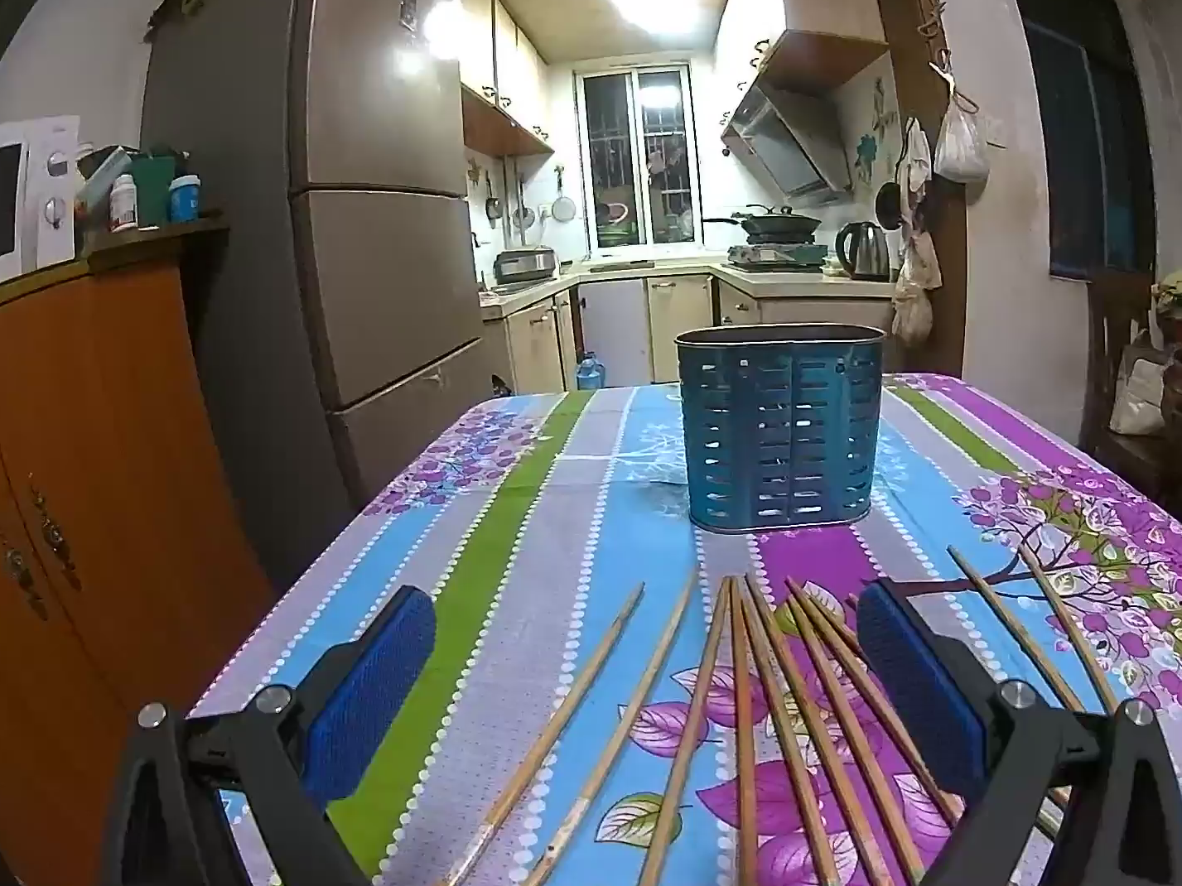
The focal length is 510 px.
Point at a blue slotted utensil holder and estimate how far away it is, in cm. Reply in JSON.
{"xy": [779, 405], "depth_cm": 33.1}
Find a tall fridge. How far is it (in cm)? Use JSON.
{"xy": [301, 87], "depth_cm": 47.4}
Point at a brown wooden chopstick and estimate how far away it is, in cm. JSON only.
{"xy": [650, 875], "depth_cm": 13.9}
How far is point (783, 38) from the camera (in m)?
1.221
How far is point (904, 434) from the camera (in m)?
0.500
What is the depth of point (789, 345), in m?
0.314
